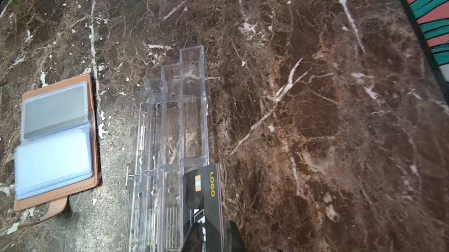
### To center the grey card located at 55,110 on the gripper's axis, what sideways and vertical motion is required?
Left 22.1 centimeters / down 2.7 centimeters.

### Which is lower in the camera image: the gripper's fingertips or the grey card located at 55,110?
The gripper's fingertips.

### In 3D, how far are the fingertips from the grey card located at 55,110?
Approximately 29.2 centimeters.

